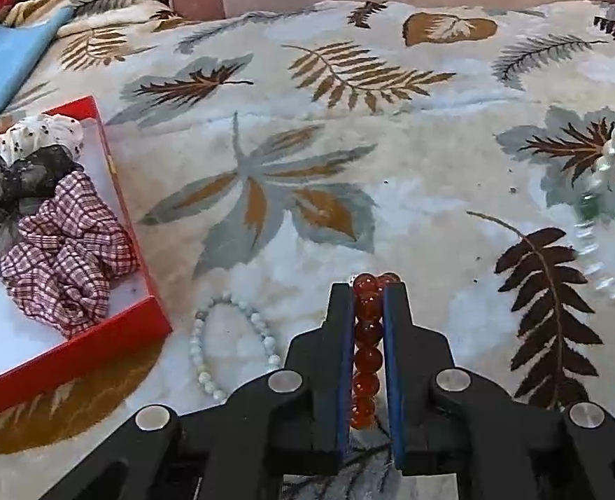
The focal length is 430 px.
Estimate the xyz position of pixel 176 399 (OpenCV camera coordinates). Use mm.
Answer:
(-63, 72, 190)

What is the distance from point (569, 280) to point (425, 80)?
0.811ft

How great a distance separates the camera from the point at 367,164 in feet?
1.005

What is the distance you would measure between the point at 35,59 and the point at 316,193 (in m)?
0.501

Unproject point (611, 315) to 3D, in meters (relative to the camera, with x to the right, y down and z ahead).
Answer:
(0.165, 0.043, 0.194)

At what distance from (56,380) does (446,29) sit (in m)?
0.542

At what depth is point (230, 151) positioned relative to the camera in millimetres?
320

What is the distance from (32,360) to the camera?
173 millimetres

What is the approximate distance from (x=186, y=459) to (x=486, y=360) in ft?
0.528

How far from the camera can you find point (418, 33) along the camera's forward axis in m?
0.447

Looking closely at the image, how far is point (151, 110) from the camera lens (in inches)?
14.97

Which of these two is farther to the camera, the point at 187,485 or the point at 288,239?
the point at 288,239

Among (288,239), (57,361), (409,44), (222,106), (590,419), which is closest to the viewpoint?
(590,419)

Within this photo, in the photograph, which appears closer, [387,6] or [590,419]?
[590,419]

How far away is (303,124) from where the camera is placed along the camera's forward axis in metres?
0.343

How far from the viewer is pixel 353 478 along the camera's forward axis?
16.3cm

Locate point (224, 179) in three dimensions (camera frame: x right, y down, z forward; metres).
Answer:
(-0.060, -0.049, 0.303)

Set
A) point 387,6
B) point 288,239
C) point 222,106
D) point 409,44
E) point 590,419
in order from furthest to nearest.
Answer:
point 387,6 → point 409,44 → point 222,106 → point 288,239 → point 590,419

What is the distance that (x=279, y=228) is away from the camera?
0.269 metres

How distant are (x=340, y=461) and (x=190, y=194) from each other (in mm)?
250

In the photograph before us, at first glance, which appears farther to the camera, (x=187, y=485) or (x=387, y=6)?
(x=387, y=6)

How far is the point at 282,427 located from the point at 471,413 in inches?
1.41

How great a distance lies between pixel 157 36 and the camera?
0.527 meters
